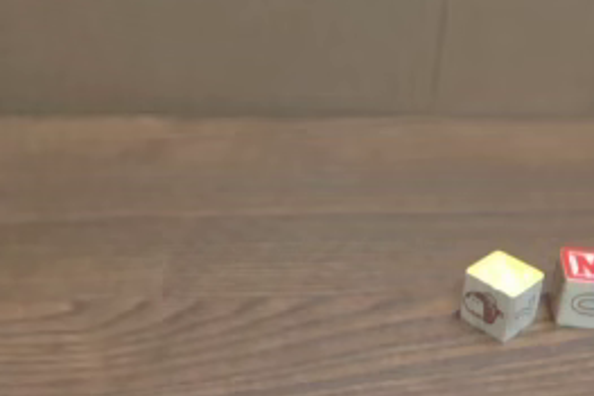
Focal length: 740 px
Q: Confirm or deny: the pale wooden block @ column 504, row 279 is wider than 3 inches.
A: nope
Q: distance camera the pale wooden block @ column 504, row 279
Report lengths in inches.
A: approx. 14.7 inches
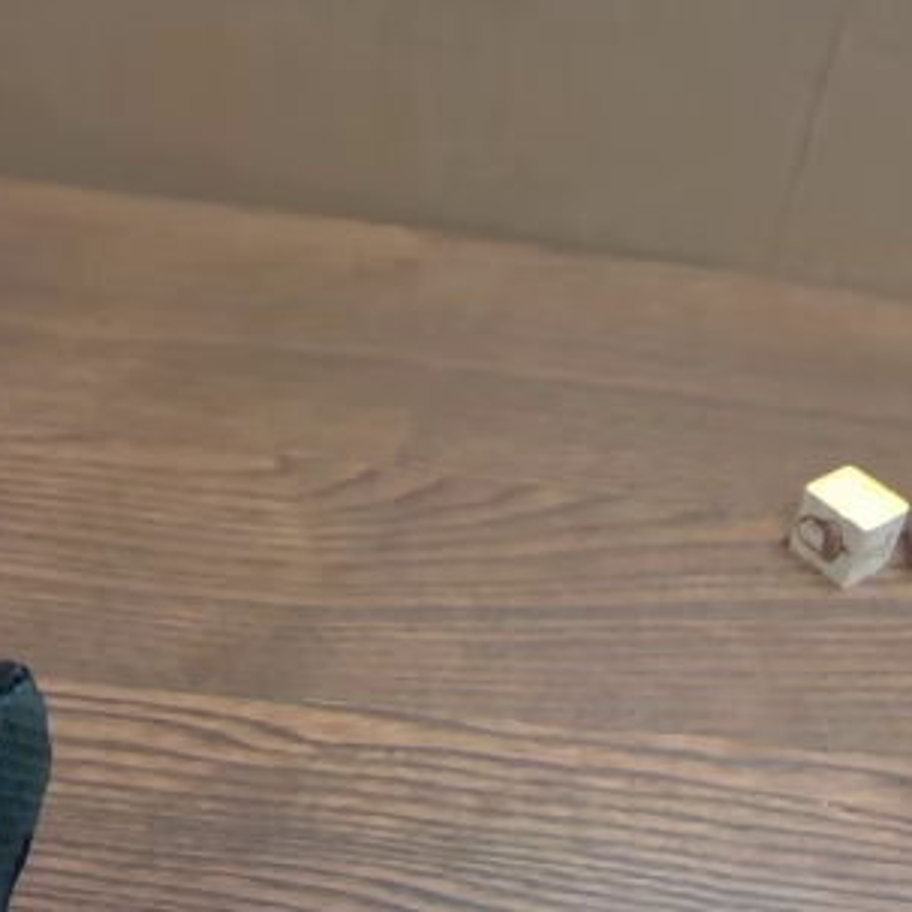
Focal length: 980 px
Q: distance camera the pale wooden block @ column 850, row 522
Report lengths in inches.
A: approx. 14.3 inches
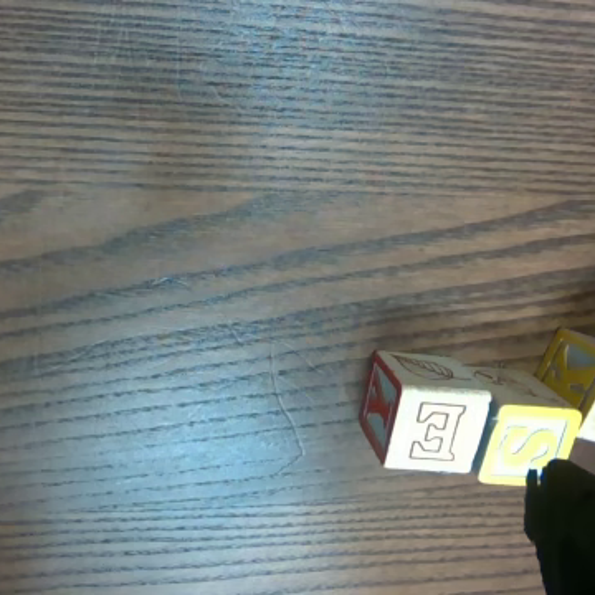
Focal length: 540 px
Q: distance camera the pale wooden block @ column 423, row 414
Report lengths in inches.
A: approx. 6.6 inches
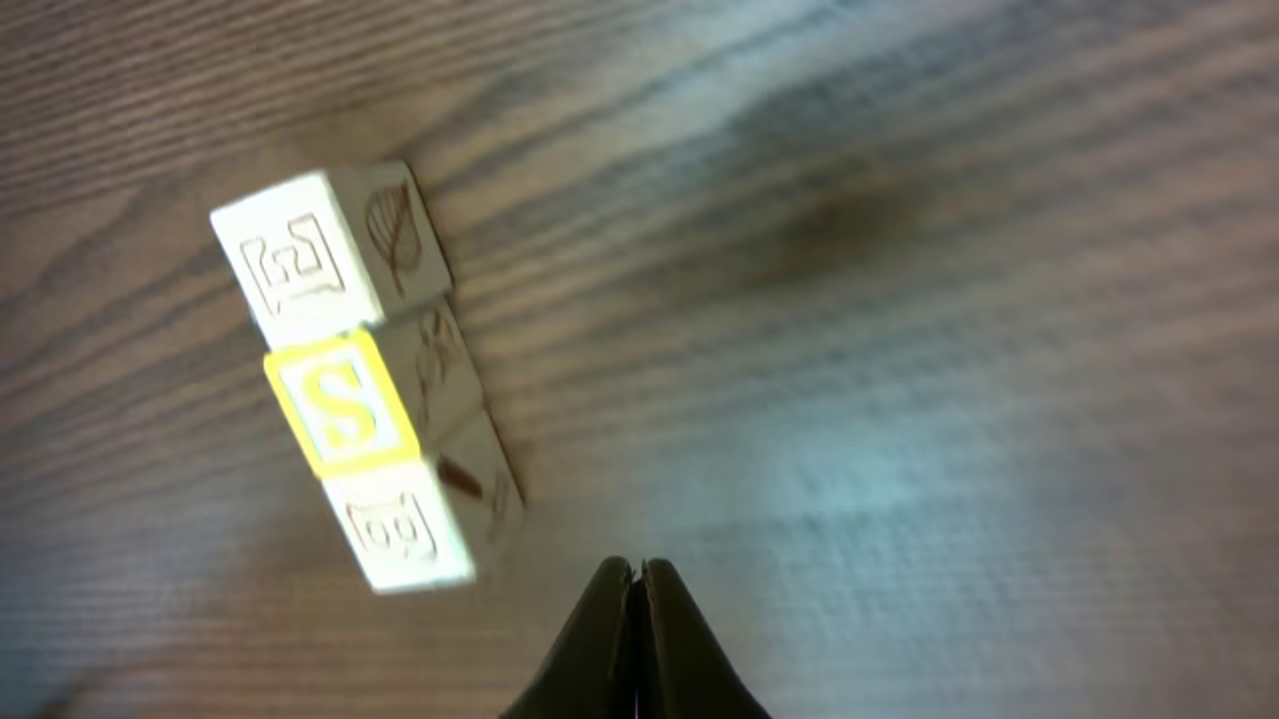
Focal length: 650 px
Q: distance camera the pale wooden block @ column 326, row 238
Report lengths in inches.
A: approx. 4.9 inches
